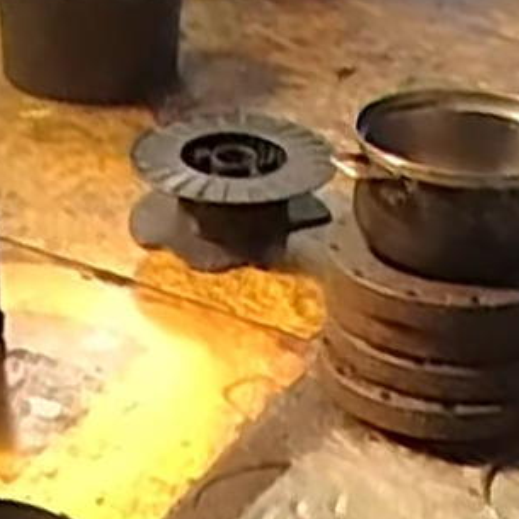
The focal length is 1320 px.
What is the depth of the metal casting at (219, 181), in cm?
167.2
